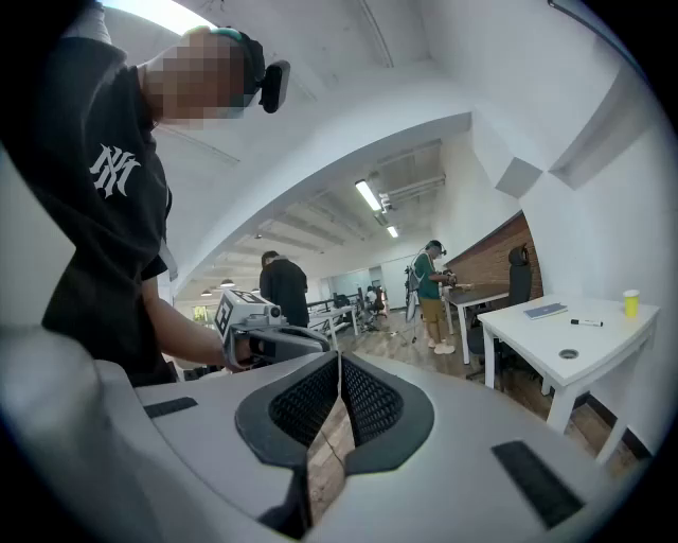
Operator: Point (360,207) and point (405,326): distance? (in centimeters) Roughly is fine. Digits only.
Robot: 318
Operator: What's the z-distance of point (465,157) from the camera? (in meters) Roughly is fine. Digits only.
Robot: 1.40
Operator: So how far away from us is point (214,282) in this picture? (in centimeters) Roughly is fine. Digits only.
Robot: 464
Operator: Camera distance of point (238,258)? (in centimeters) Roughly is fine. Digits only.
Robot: 486
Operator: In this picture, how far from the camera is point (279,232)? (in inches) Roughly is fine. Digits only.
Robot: 172
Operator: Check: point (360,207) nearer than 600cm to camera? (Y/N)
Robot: Y
